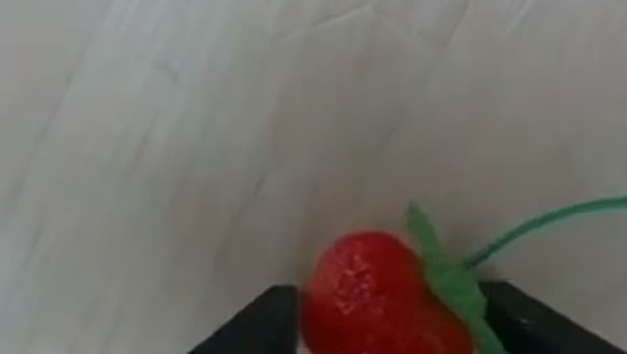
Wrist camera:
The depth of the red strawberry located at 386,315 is 91 mm.
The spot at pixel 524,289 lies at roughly 100 mm from the camera.
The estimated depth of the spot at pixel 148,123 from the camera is 96 mm.
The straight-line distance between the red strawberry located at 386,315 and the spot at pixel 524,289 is 23 mm.
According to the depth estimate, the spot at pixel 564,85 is 96 mm from the camera.
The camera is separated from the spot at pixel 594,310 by 101 mm.
